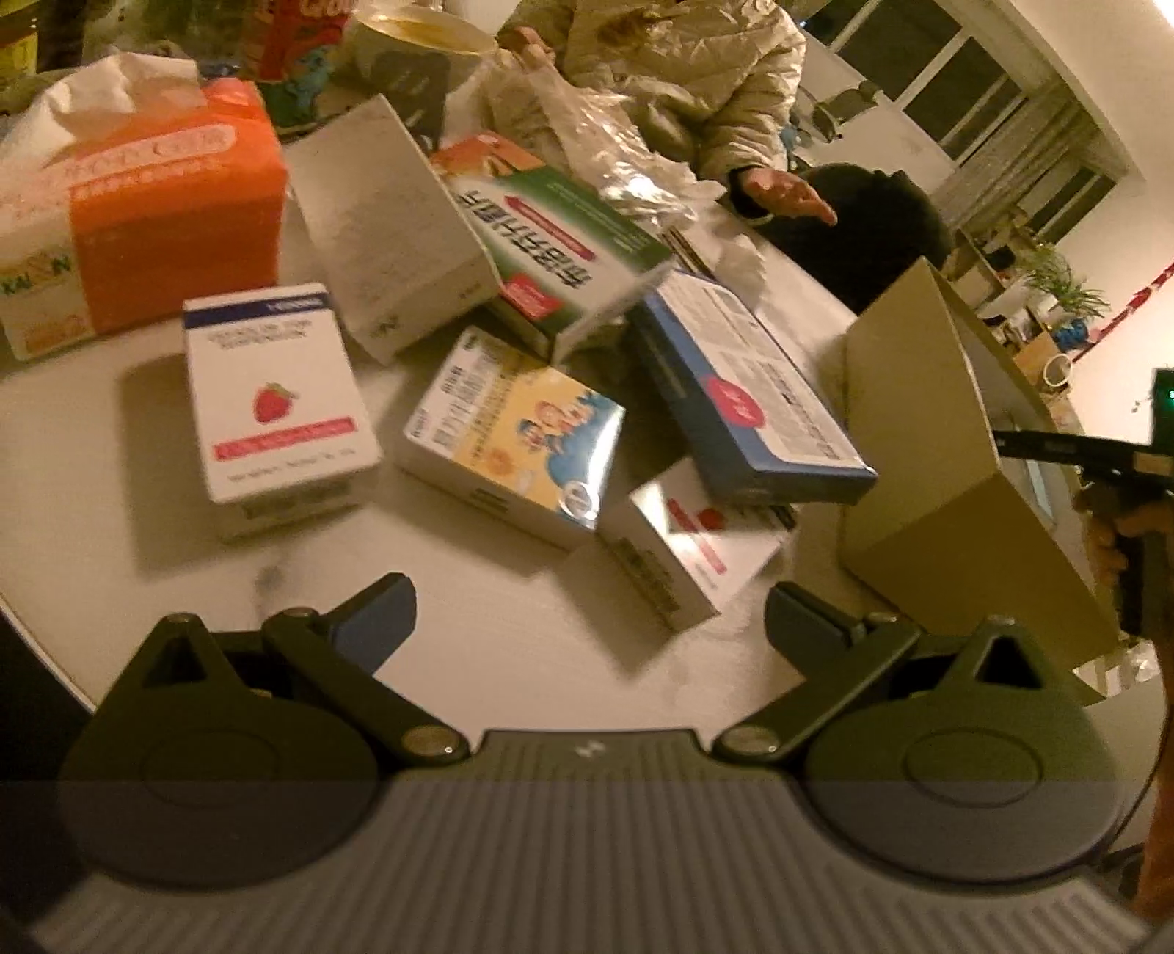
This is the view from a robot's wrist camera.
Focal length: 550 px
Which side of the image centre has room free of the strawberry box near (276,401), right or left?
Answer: right
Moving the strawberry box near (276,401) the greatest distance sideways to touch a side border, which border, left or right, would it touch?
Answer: right
